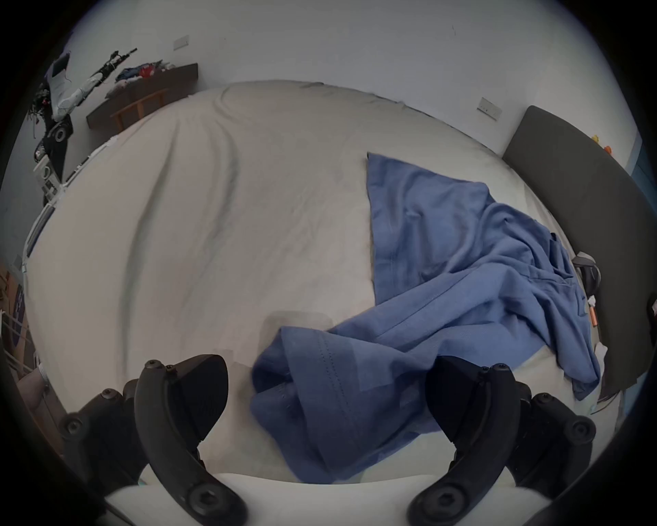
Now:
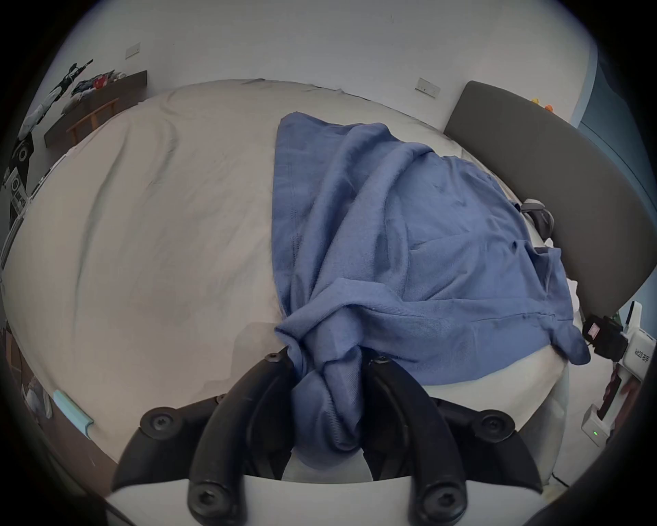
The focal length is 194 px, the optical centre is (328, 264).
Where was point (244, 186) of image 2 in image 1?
[344, 272]
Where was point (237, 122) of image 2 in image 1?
[311, 146]
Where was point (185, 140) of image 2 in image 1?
[251, 167]
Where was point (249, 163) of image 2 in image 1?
[343, 227]
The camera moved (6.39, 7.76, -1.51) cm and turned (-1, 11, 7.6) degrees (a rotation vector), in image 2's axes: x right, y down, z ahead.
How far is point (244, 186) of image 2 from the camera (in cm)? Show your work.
In image 1: (344, 272)
Lens distortion: too large to triangulate
Depth by eye ≈ 16.5 cm
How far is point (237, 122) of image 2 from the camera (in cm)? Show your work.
In image 1: (311, 146)
Lens distortion: too large to triangulate
Depth by eye ≈ 26.9 cm
